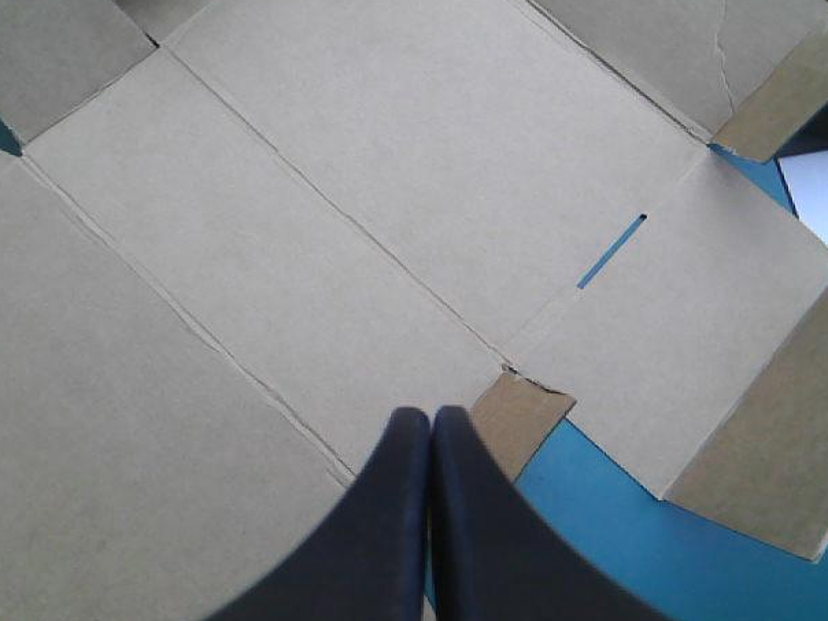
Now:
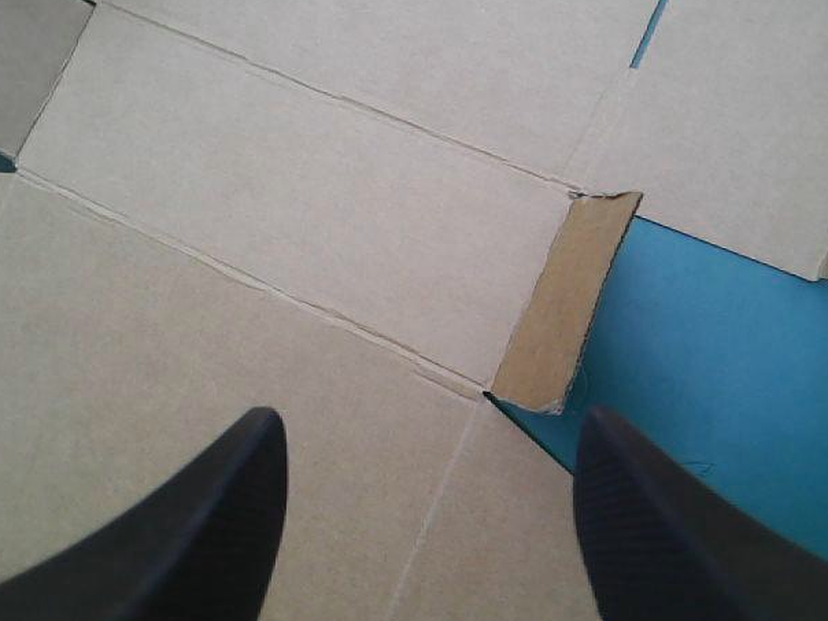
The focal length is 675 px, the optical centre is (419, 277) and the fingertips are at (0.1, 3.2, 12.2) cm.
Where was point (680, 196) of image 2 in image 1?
[584, 399]
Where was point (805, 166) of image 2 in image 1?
[676, 410]
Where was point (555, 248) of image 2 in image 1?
[480, 406]
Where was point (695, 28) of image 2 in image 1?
[632, 277]
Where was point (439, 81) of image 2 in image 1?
[431, 236]
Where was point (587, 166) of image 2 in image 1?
[523, 348]
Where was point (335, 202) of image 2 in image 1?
[310, 298]
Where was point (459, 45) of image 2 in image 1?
[456, 216]
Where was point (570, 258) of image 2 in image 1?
[497, 423]
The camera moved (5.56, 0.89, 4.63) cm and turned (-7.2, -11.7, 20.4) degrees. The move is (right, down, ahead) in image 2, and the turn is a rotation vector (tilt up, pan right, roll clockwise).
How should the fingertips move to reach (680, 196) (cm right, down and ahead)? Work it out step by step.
In image 1: (584, 399)
Lens distortion: small
Without the rotation = (584, 399) rotated by (7.2, 11.7, -20.4) degrees = (755, 226)
Shift in x = 755 - 680 = 75 px
Pixels from centre = 755 - 419 = 336 px
Depth = (focal length · move right - pixels from centre · move ahead) / shift = (675 · 5.56 - 336 · 4.63) / 75 = (3753 - 1555.68) / 75 = 2197.32 / 75 = 29.3 cm
Right of the camera = (x - centre x) · depth / focal length = (680 - 419) · 29.3 / 675 = 11.3 cm
Down from the camera = (y - centre y) · depth / focal length = (196 - 277) · 29.3 / 675 = -3.5 cm
From the fingertips = (right, down, depth) - fingertips = (11.3, -3.5, 29.3) - (0.1, 3.2, 12.2) = (11.2, -6.7, 17.1) cm
Would closing now pinch that exact spot? no
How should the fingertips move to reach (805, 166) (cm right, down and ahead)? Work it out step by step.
In image 1: (676, 410)
Lens distortion: small
Without the rotation = (676, 410) rotated by (7.2, 11.7, -20.4) degrees = (863, 202)
Shift in x = 863 - 805 = 58 px
Pixels from centre = 863 - 419 = 444 px
Depth = (focal length · move right - pixels from centre · move ahead) / shift = (675 · 5.56 - 444 · 4.63) / 58 = (3753 - 2055.72) / 58 = 1697.28 / 58 = 29.3 cm
Right of the camera ≈ 16.5 cm
Down from the camera ≈ -4.7 cm
From the fingertips = (right, down, depth) - fingertips = (16.5, -4.7, 29.3) - (0.1, 3.2, 12.2) = (16.4, -7.9, 17.1) cm
Would closing now pinch that exact spot? no
